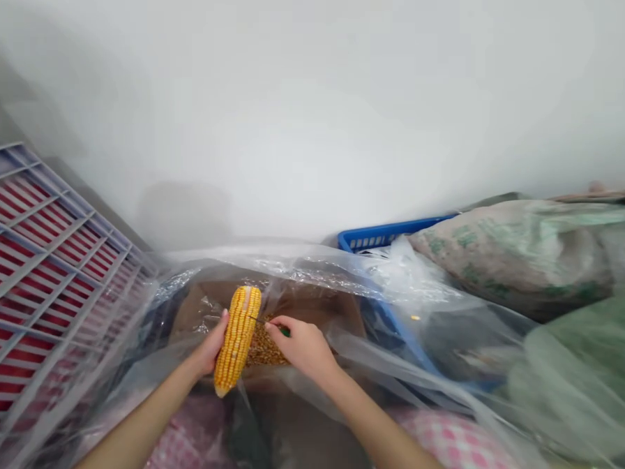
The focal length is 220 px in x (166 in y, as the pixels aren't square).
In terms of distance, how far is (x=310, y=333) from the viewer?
0.296 meters

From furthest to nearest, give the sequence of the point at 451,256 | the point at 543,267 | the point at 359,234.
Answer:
the point at 359,234, the point at 451,256, the point at 543,267

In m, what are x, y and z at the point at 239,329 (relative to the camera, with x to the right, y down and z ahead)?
(-0.123, 0.212, 0.344)

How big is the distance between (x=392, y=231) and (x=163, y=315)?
70.1cm

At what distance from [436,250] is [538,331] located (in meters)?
0.246

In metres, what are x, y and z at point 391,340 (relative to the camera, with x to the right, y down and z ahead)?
(0.129, 0.241, 0.402)

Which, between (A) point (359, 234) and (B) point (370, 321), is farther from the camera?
(A) point (359, 234)

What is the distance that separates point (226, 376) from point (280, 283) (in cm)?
30.9

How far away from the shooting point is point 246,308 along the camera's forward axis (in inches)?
14.48

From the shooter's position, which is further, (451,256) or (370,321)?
(451,256)

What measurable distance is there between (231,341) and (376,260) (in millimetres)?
380

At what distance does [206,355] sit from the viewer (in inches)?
12.21

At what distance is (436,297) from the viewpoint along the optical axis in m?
0.444

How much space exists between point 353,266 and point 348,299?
148 mm

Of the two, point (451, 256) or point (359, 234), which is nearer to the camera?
point (451, 256)

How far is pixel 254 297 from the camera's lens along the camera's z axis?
38.8cm

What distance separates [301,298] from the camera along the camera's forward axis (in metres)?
0.609

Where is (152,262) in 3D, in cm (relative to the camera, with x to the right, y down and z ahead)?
(-42.2, 9.9, 50.1)

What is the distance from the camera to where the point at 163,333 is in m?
0.471

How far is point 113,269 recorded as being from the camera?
364 mm

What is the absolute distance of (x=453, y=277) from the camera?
545mm

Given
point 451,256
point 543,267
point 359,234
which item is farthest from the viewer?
point 359,234

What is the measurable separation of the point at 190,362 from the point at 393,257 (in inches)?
19.39
